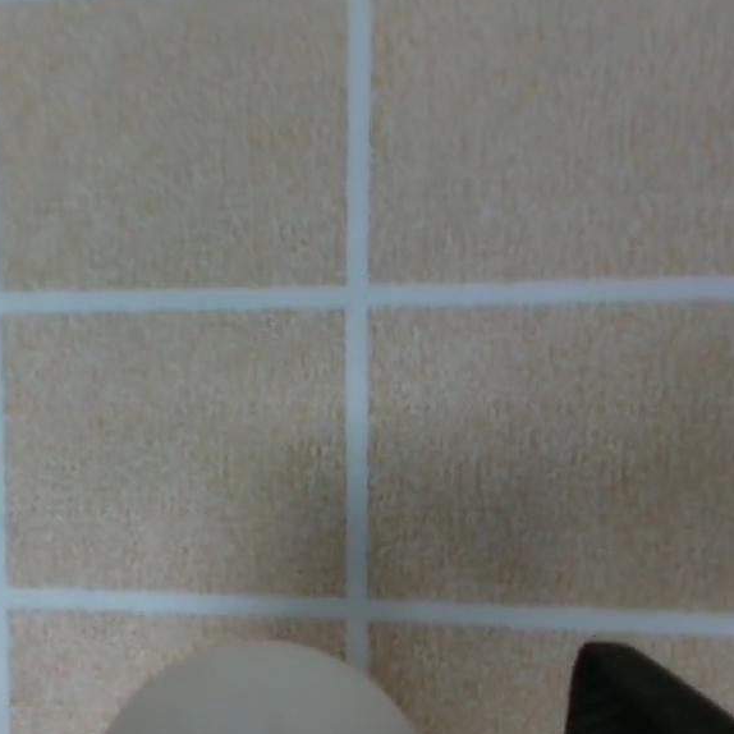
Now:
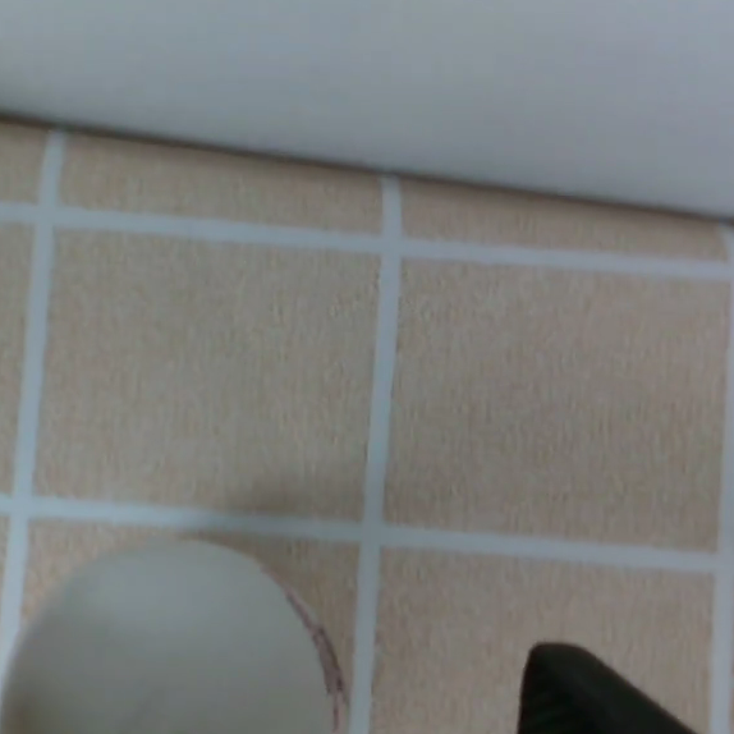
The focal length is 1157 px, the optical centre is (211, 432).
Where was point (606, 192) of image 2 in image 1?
out of view
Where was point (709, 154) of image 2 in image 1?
out of view
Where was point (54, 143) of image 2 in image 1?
out of view
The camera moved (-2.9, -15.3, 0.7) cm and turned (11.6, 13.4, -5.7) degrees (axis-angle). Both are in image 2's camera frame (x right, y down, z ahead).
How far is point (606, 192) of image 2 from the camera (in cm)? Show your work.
Match in image 1: out of view, so can't triangulate
Depth ~ 16.1 cm
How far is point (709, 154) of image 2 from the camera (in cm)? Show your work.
Match in image 1: out of view, so can't triangulate
Depth ~ 14.9 cm
